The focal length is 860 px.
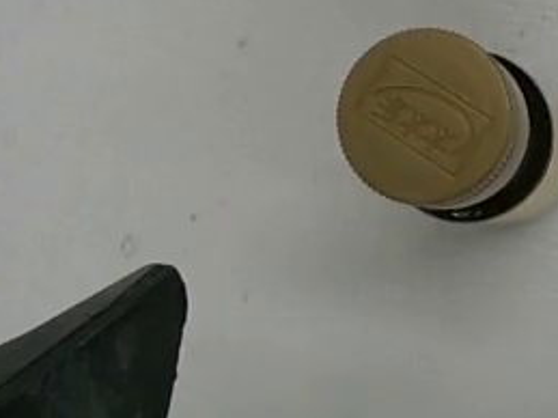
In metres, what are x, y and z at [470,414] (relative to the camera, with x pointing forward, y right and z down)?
(0.276, 0.063, 0.067)

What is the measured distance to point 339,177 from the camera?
0.289 m

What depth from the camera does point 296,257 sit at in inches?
11.59

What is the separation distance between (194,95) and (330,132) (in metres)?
0.051

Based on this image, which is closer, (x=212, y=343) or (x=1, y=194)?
(x=212, y=343)

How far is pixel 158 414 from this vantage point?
142mm

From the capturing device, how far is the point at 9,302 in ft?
1.082

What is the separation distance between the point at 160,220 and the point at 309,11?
9.0cm

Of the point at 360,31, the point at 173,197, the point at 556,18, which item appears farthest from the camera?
the point at 173,197

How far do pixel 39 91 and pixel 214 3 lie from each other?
0.241 feet

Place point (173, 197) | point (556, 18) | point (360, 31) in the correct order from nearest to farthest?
point (556, 18), point (360, 31), point (173, 197)

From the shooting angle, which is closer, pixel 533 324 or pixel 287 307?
pixel 533 324

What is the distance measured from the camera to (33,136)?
325mm

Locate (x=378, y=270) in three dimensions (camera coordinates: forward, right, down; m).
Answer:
(0.285, 0.034, 0.020)

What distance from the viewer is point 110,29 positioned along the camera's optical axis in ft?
1.032

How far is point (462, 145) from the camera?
0.127 m

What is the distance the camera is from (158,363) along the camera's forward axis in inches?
5.58

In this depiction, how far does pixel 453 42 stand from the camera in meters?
0.128

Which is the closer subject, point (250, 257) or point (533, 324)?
point (533, 324)

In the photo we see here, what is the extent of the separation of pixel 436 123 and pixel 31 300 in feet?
0.765

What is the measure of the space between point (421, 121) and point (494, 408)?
0.564 ft

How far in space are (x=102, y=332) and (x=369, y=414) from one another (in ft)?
0.609

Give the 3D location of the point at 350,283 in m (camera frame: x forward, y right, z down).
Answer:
(0.288, 0.024, 0.025)
